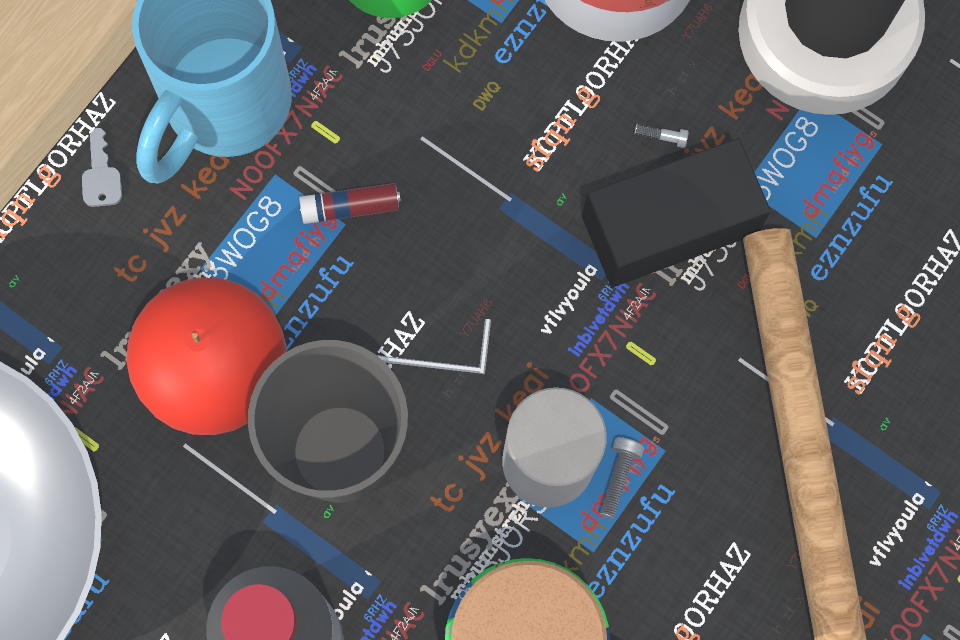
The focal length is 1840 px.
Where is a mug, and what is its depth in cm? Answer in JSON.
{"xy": [207, 57], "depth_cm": 97.0}
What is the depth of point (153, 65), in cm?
86.7
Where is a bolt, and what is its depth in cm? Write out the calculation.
Location: (620, 473)
Edges: (605, 516), (630, 440)
Size in pixels = sqrt((630 - 605)^2 + (516 - 440)^2) = 80 px
Physical size: about 4.0 cm
Depth = focal length * physical size / size in pixels = 1840 * 4.0 / 80 = 92.0 cm
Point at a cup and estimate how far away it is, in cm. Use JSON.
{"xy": [328, 420], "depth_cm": 92.7}
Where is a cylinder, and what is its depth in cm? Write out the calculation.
Location: (553, 446)
Edges: (508, 425), (595, 468)
Size in pixels = sqrt((595 - 508)^2 + (468 - 425)^2) = 97 px
Physical size: about 4.5 cm
Depth = focal length * physical size / size in pixels = 1840 * 4.5 / 97 = 85.4 cm
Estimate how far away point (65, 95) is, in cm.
184.7
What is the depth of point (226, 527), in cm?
91.8
